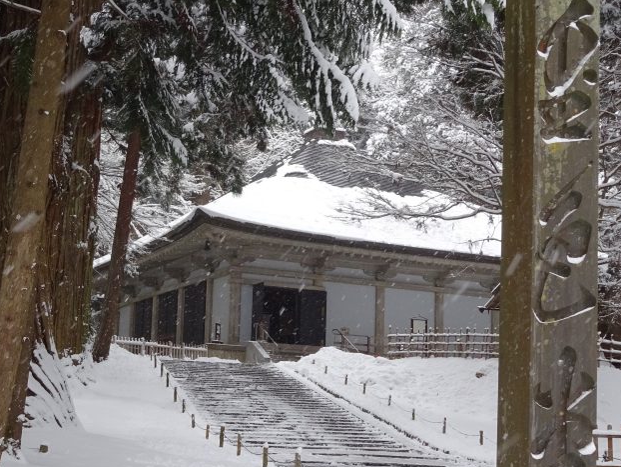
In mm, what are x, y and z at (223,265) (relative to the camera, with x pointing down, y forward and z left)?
(1049, 26889, 2865)

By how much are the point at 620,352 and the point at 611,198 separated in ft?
13.5

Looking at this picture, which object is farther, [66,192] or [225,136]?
[225,136]

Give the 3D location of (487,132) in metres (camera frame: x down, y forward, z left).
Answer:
(-2.22, 18.40, -3.91)

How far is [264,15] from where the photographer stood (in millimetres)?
9349

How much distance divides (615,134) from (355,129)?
10878mm

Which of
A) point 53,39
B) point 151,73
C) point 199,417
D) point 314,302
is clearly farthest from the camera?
point 314,302

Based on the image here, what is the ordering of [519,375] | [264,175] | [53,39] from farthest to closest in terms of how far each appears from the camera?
[264,175], [53,39], [519,375]

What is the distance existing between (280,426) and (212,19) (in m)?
9.43

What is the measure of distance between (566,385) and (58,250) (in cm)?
898

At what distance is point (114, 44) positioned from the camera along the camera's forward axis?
11590 mm

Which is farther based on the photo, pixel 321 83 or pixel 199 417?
pixel 199 417

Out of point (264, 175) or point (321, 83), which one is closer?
point (321, 83)

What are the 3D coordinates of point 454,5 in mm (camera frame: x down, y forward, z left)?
(-2039, 7489, -1290)

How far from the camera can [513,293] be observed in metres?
3.88

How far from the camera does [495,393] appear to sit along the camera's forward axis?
20626 millimetres

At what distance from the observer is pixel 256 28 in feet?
31.1

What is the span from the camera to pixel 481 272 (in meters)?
29.1

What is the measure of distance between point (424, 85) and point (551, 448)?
52.5ft

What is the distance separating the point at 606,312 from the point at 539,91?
61.2ft

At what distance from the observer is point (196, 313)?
29.8 metres

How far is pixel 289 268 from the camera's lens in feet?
89.4

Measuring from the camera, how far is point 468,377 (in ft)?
69.5
